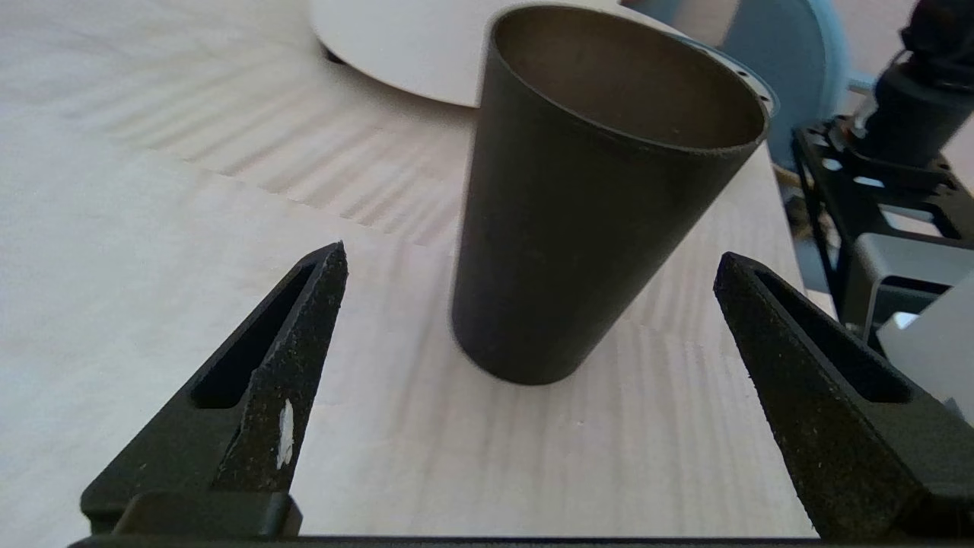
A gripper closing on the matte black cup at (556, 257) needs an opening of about 7 centimeters.
